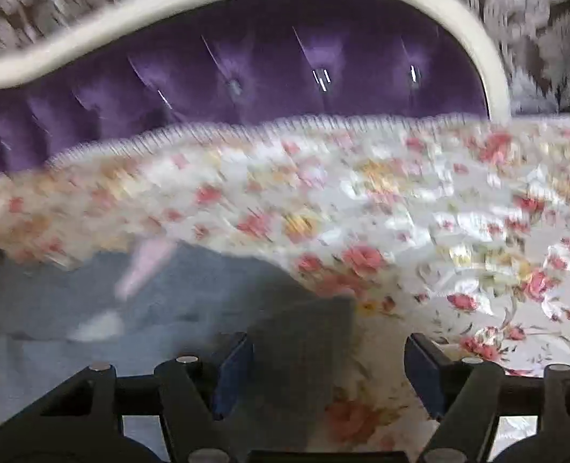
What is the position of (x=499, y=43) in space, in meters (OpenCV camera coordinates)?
(0.243, -0.226, 0.383)

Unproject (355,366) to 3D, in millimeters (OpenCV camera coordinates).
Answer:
(29, 58, 163)

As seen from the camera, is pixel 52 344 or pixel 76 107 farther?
pixel 76 107

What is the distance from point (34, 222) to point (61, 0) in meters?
0.35

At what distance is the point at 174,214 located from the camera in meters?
0.29

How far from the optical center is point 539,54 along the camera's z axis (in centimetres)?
37.7

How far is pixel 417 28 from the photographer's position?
367 mm

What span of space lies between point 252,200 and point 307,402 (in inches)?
6.77

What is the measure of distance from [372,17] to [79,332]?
14.98 inches

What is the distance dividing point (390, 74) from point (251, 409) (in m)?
0.36

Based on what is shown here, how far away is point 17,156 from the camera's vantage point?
1.553 ft

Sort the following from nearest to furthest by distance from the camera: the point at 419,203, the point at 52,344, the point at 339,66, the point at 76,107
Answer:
the point at 52,344 → the point at 419,203 → the point at 339,66 → the point at 76,107

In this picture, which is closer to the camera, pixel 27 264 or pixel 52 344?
pixel 52 344

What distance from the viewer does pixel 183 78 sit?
1.329ft

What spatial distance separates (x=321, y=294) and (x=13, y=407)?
175 millimetres

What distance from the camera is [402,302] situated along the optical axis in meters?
0.19

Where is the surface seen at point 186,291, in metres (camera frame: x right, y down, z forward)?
(-0.052, 0.031, 0.204)

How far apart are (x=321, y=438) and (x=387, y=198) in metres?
0.17

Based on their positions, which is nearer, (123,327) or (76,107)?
(123,327)

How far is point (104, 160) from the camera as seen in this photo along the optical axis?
0.39 meters

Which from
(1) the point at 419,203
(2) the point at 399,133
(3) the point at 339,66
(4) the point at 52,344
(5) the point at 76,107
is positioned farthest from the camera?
(5) the point at 76,107

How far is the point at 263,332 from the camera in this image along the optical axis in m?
0.17

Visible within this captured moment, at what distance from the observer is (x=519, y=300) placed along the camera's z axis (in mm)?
175
